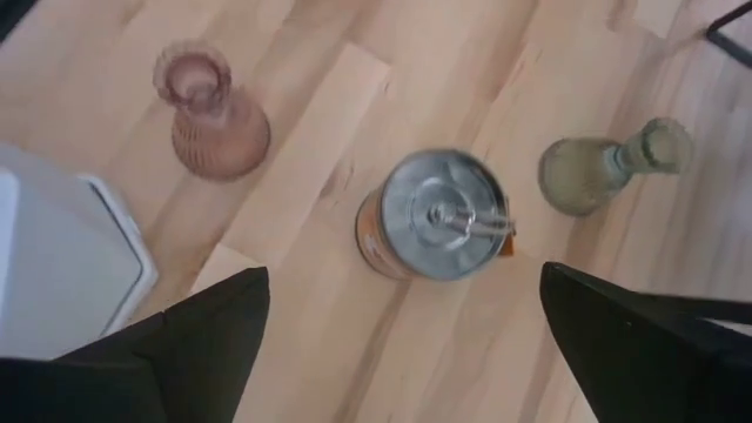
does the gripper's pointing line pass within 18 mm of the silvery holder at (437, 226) No.
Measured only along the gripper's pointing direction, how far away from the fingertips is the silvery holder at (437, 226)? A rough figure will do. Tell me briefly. The axial distance from the jaws to the silvery holder at (437, 226) is 10 cm.
